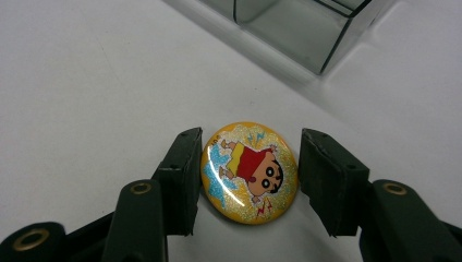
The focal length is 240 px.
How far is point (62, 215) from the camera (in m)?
0.10
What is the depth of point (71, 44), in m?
0.14
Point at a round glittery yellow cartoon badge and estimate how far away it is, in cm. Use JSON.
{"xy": [247, 164], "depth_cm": 8.7}
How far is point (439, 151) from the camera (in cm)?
11.6
